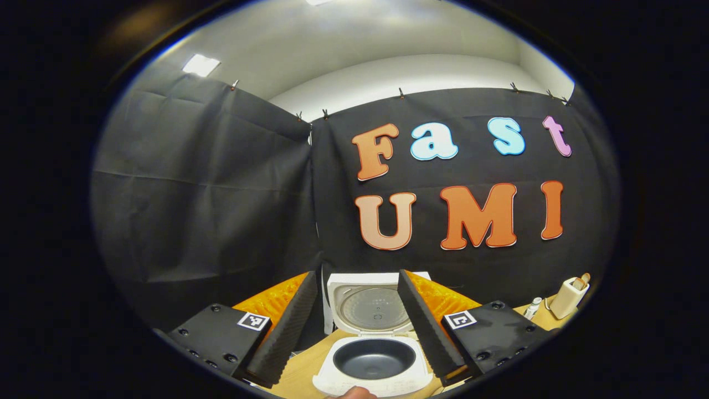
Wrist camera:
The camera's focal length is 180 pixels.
### Give me the range from the camera to the lid seen at (369, 305).
Options: 34.9 centimeters | 68.2 centimeters | 17.9 centimeters
34.9 centimeters

### How do the point at (259, 192) and the point at (363, 101) compare, which is closer to the camera?
Options: the point at (259, 192) | the point at (363, 101)
the point at (259, 192)

### Let me check the distance from the point at (259, 192) to the lid seen at (369, 305).
Options: 69.1 centimeters | 38.3 centimeters | 21.2 centimeters | 11.7 centimeters
69.1 centimeters

### Is the camera closer to the point at (466, 119) than to the point at (318, 236)?
Options: Yes | No
Yes

